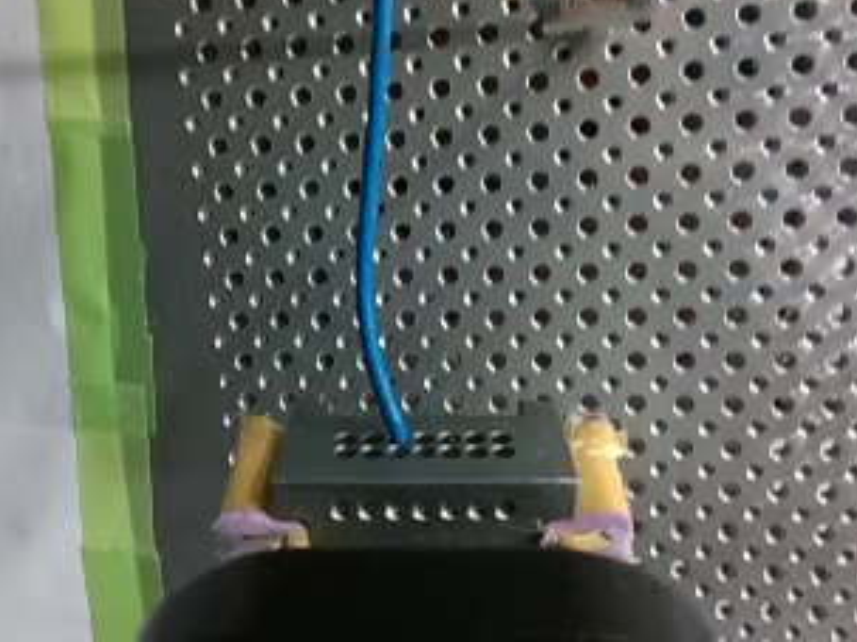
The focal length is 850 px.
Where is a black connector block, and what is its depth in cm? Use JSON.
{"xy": [422, 496], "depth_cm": 10.2}
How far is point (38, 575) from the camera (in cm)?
43.3
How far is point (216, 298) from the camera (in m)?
0.386
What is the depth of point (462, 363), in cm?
36.9
